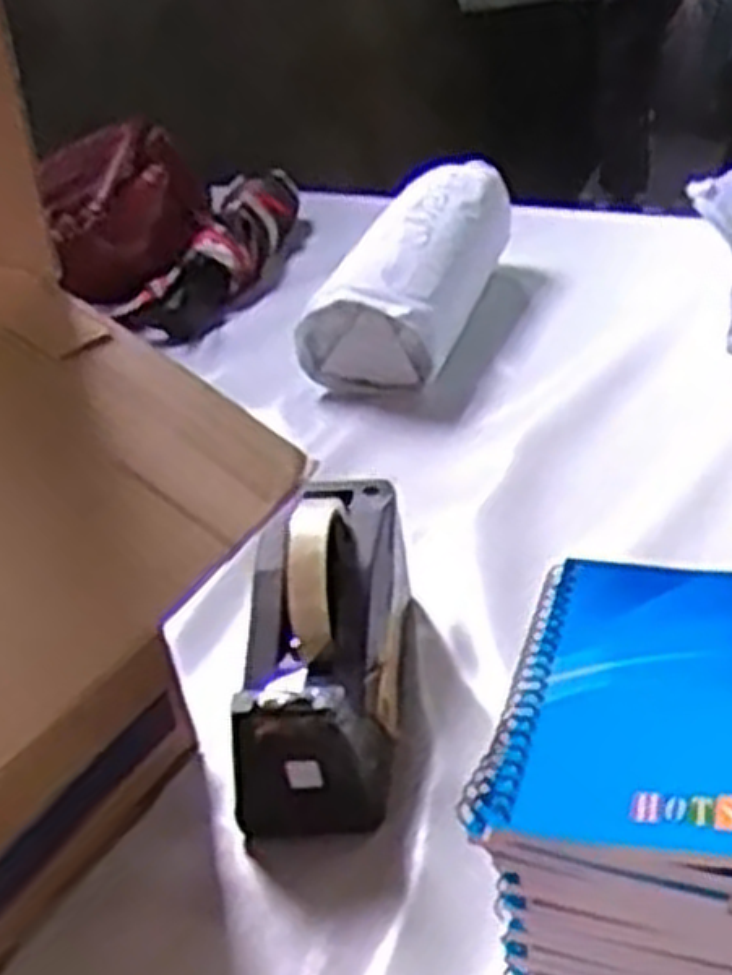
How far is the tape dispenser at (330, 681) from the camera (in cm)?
72.4
